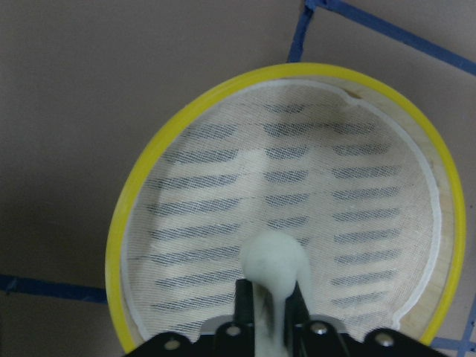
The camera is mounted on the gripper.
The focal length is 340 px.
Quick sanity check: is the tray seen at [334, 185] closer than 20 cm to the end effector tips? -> Yes.
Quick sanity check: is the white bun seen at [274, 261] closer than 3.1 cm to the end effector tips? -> Yes.
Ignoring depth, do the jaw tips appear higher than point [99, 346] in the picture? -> Yes.
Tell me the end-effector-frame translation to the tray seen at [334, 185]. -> 5.0 cm right, 4.5 cm up, 7.6 cm forward.
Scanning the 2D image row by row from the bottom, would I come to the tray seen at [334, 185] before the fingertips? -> No.
